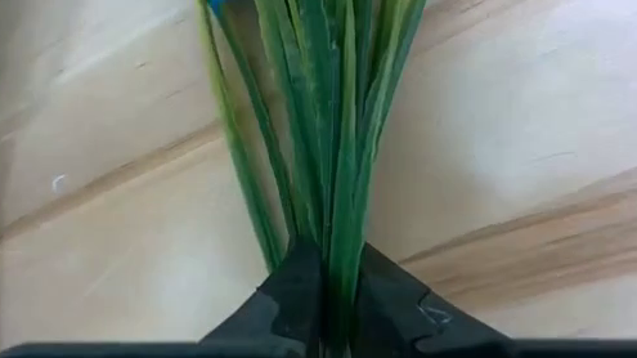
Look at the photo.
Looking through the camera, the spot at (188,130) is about 117 millimetres away.
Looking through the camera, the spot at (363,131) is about 98 millimetres away.
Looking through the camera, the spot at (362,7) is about 97 millimetres away.
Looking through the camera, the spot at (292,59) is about 99 millimetres away.
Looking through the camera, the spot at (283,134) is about 111 millimetres away.
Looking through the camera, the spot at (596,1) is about 100 millimetres away.
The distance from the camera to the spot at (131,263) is 126 millimetres.
